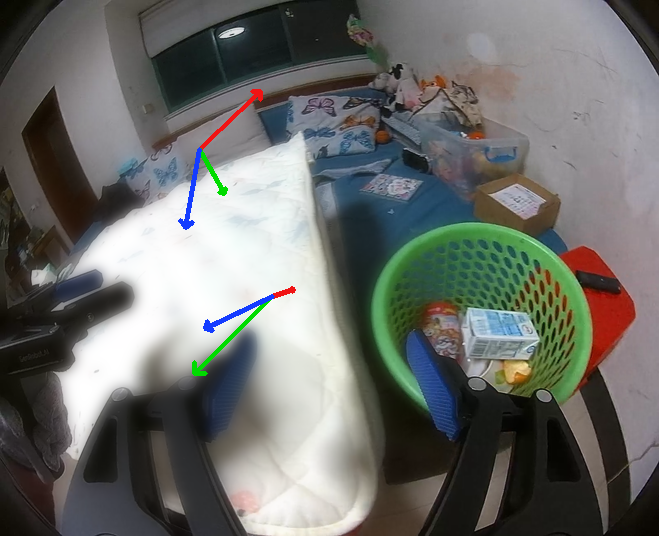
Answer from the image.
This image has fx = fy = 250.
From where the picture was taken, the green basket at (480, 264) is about 0.34 metres away.
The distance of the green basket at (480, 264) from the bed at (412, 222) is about 0.46 metres.
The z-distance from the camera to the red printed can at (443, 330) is 0.33 metres.
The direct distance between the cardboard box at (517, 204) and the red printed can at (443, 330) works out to 0.63 metres.
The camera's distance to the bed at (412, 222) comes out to 0.78 metres.
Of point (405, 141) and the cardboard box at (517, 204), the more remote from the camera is point (405, 141).
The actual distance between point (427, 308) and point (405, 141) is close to 1.22 metres.
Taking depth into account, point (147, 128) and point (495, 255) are 2.49 metres apart.
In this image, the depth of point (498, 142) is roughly 0.63 metres.
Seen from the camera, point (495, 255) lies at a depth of 0.32 metres.
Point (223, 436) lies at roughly 0.15 metres from the camera.
